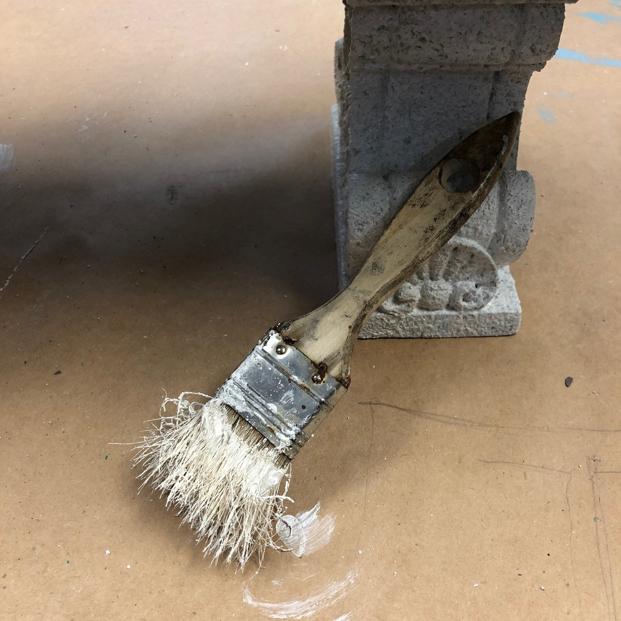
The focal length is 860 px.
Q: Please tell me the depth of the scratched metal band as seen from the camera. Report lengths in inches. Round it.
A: about 12 inches
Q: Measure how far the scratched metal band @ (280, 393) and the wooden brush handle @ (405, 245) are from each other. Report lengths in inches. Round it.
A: about 3 inches
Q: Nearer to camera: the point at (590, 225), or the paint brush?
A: the paint brush
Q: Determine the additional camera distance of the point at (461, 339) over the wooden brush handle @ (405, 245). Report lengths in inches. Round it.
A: about 2 inches
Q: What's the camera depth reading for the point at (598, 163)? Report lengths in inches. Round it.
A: about 19 inches
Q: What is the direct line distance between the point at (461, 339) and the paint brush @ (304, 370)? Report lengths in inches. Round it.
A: about 4 inches
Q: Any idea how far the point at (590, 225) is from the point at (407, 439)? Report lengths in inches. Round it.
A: about 7 inches
